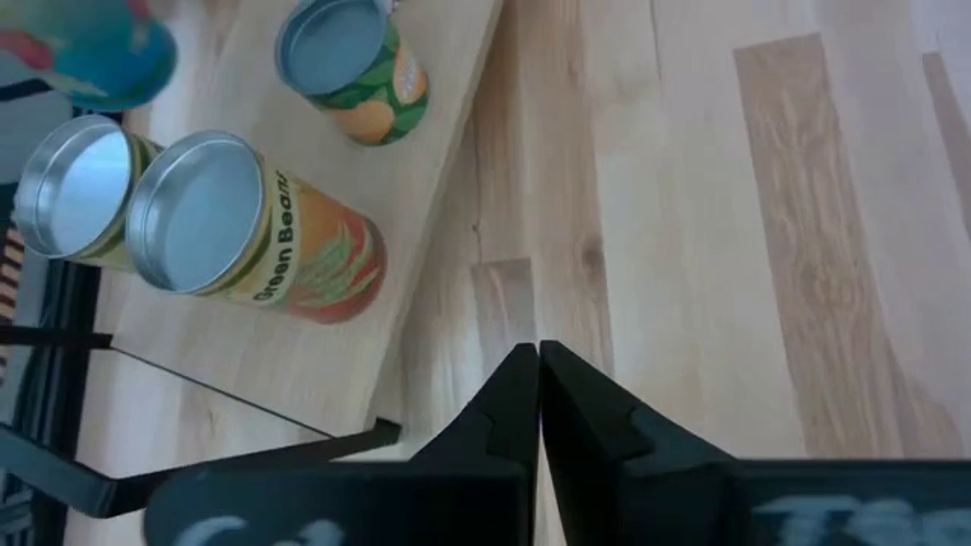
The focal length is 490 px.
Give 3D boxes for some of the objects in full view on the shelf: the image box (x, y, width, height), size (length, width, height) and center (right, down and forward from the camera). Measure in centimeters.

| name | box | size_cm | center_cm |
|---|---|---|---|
| small fruit can | [126, 130, 259, 193] | [6.7, 6.4, 9.8] | [-9.8, -1.4, 23.8] |

